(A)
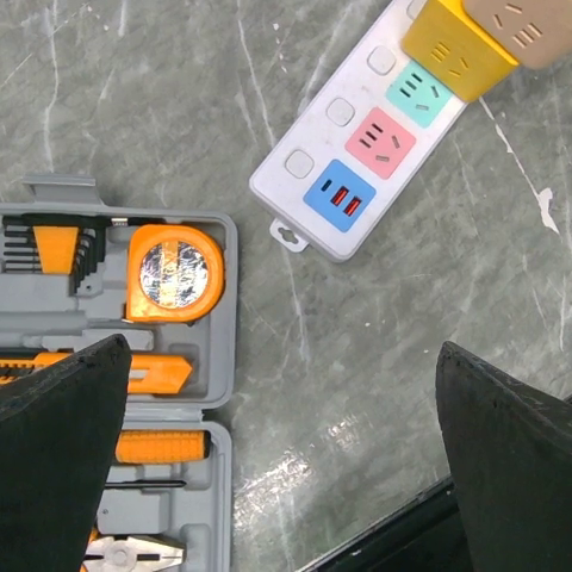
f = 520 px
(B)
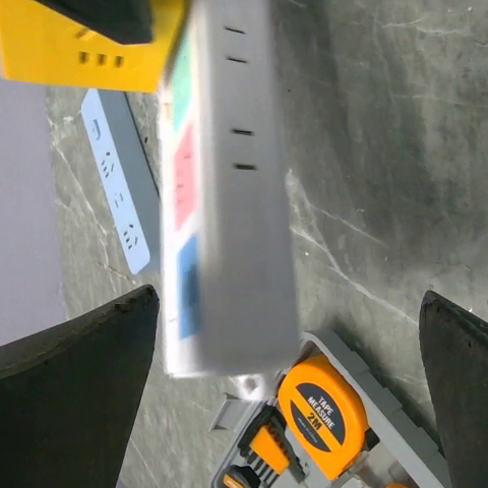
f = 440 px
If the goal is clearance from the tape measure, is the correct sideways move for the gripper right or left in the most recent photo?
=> left
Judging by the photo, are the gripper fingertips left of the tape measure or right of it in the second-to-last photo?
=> right
